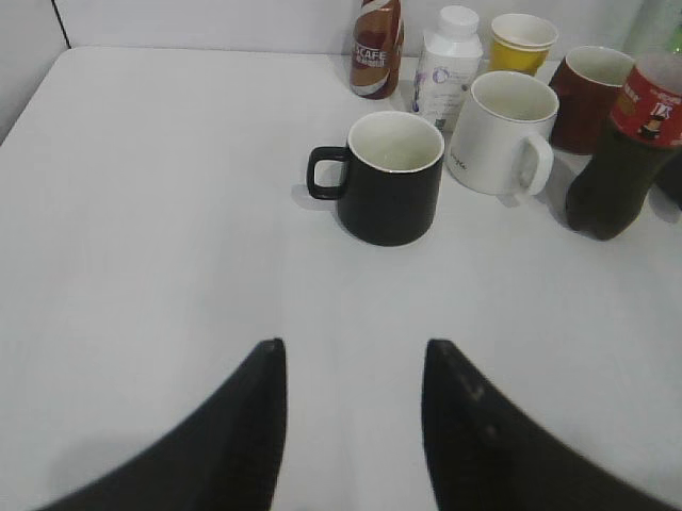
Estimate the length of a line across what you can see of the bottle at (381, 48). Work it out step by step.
True size ≈ 5.2 cm
Edge pixels: (353, 47), (401, 50)
Size in the image = sqrt((401 - 353)^2 + (50 - 47)^2) = 48 px
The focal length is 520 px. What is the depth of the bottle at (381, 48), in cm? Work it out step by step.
Distance from the camera = focal length * true size / size in the image = 520 * 5.2 / 48 = 56.3 cm
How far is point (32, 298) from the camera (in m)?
0.405
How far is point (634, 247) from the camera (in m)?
0.473
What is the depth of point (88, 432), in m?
0.340
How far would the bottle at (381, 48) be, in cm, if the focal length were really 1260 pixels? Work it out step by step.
Distance from the camera = focal length * true size / size in the image = 1260 * 5.2 / 48 = 136.5 cm
